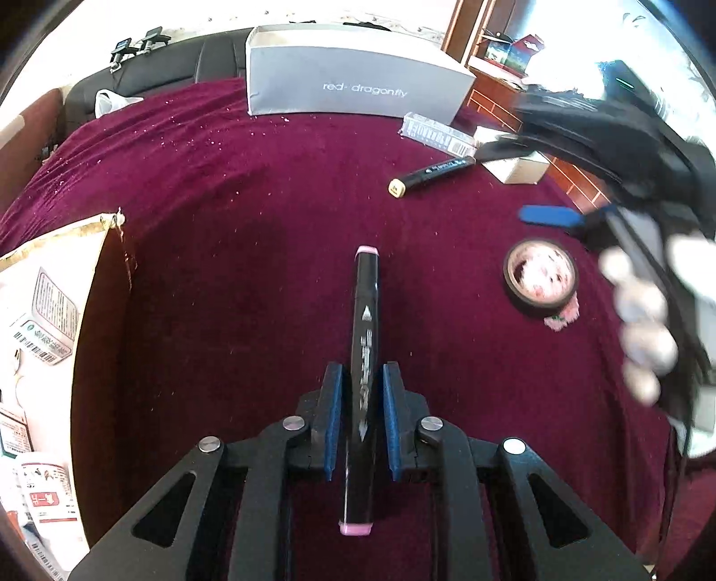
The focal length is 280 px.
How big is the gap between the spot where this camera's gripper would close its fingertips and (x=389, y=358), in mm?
20

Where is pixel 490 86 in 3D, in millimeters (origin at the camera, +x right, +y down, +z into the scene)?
(561, -929, 799)

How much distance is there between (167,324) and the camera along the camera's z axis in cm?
12.4

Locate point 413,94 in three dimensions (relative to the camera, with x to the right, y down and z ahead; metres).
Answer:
(0.072, -0.272, 0.278)

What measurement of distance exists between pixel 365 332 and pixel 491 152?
14.4 cm

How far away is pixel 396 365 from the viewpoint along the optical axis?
112 mm

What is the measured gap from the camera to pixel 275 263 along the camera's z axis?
157mm

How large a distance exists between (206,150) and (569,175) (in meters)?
0.998

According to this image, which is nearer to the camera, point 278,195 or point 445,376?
point 445,376

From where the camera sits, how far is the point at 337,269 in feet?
0.536

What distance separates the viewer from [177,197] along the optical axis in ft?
0.568

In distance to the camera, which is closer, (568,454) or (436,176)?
(568,454)

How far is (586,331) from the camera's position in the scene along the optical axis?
0.181 m

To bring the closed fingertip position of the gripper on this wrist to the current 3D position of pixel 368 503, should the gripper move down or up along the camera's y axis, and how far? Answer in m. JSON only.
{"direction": "down", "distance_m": 0.043}

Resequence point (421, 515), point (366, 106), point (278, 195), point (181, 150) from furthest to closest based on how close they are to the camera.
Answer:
1. point (366, 106)
2. point (181, 150)
3. point (278, 195)
4. point (421, 515)

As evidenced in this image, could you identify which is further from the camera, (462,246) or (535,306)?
(462,246)

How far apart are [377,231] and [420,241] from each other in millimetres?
31

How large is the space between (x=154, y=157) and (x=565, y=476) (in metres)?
0.449

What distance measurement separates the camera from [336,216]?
18.7cm

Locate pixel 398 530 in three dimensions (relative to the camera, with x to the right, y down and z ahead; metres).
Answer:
(0.018, 0.104, 0.094)

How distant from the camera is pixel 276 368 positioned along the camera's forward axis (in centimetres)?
12.6

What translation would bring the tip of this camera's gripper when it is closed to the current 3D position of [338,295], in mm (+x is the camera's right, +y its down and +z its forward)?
(-11, -39, 24)

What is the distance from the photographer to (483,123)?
0.401m

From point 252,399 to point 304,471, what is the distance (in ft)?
0.213

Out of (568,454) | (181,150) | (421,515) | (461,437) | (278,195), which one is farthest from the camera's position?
(181,150)

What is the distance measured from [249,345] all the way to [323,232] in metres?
0.089

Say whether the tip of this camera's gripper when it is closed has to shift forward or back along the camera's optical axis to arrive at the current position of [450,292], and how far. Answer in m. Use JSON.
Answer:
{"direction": "forward", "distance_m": 0.040}
